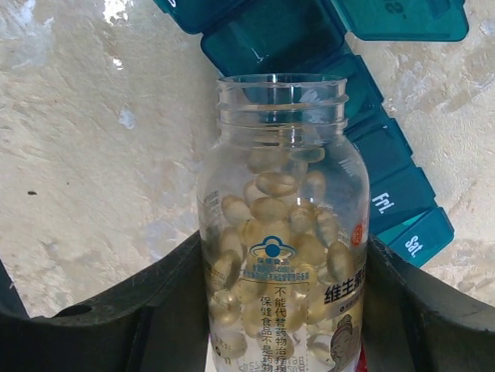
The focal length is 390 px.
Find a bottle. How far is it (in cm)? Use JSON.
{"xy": [283, 181], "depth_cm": 9.4}
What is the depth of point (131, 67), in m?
0.141
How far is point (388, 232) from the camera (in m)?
0.175
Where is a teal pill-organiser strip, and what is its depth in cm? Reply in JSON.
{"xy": [267, 16], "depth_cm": 11.4}
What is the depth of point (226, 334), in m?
0.110
